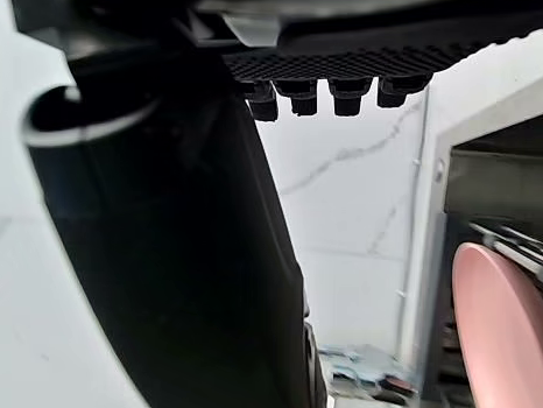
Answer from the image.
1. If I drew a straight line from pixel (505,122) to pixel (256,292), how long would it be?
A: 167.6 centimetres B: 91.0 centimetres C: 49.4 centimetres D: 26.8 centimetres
D
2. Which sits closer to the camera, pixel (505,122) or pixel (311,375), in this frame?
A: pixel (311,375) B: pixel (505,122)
A
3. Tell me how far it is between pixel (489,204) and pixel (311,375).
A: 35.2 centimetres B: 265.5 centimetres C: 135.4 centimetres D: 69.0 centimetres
A
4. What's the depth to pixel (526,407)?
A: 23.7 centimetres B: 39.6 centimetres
A
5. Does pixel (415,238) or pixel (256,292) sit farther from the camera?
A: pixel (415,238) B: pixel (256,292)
A
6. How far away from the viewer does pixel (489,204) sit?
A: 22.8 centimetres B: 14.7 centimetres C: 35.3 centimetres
C
